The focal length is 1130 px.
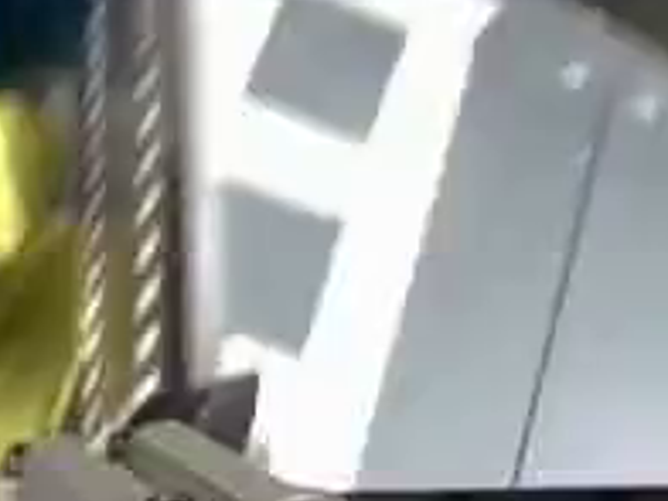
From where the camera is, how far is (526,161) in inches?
24.85

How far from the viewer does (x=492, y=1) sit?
665 millimetres

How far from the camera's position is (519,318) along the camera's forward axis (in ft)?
1.958

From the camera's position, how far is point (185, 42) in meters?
0.352

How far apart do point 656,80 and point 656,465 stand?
0.232 meters

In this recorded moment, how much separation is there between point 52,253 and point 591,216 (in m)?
0.291

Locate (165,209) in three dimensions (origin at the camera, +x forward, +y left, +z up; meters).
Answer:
(0.358, 0.051, 0.013)

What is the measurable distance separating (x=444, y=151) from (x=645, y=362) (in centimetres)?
15.8

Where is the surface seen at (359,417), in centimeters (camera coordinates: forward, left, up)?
(56.6, -1.4, -8.1)

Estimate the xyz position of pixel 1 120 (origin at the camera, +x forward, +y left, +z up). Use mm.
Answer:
(458, 129, 52)

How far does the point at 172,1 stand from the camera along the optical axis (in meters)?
0.372

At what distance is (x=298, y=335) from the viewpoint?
1.887 ft

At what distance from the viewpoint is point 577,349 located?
1.956 ft

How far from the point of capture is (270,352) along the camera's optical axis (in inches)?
22.46

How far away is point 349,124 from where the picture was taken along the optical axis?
621mm
